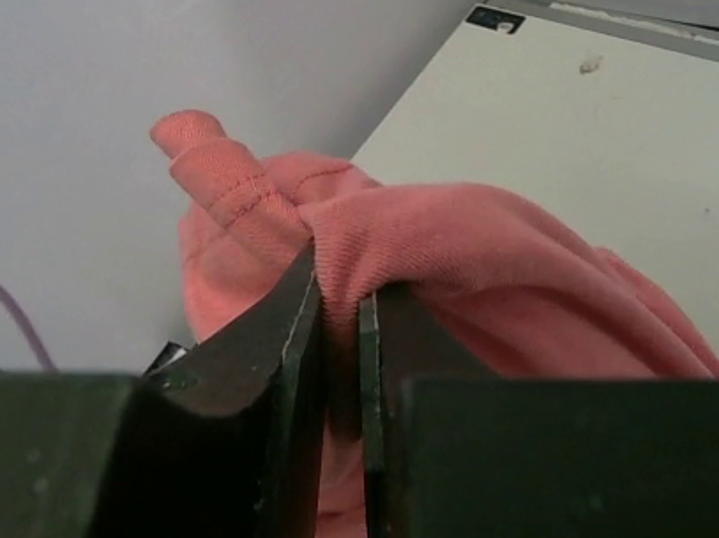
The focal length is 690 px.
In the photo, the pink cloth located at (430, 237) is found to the right of the gripper.
